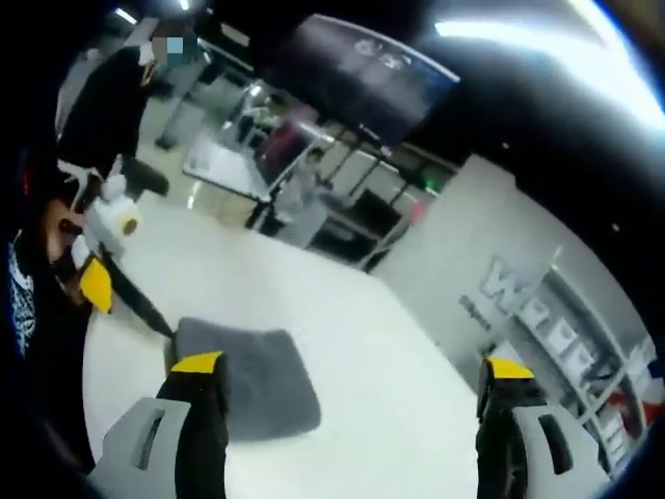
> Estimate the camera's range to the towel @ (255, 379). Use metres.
Around 0.246 metres
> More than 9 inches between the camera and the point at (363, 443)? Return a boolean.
True
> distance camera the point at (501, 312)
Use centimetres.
Around 219.2 centimetres
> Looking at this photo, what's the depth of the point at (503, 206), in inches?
Around 95.8 inches
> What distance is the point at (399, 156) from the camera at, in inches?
Around 161.9 inches
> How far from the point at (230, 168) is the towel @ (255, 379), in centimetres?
Around 59.4 centimetres
